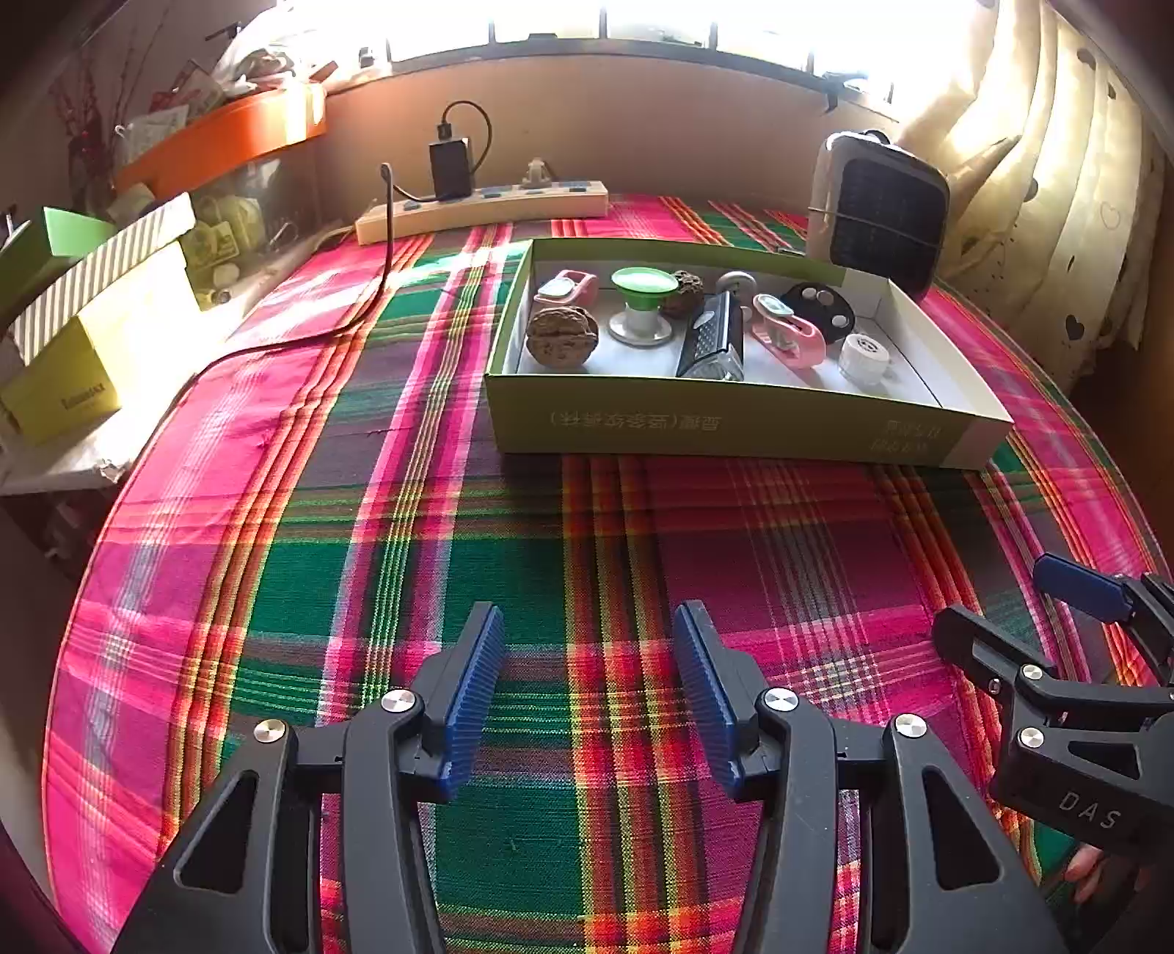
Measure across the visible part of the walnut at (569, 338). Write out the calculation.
Physical size: about 3.1 cm
Edge pixels: (526, 338), (598, 338)
Size in the image = 598 - 526 = 72 px
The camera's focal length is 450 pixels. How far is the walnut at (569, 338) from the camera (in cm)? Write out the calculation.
Depth = focal length * physical size / size in the image = 450 * 3.1 / 72 = 19.4 cm
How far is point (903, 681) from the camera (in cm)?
11.1
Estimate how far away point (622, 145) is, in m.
0.447
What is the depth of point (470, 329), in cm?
23.1
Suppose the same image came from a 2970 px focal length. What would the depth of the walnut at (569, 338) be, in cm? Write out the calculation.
Depth = focal length * physical size / size in the image = 2970 * 3.1 / 72 = 127.9 cm
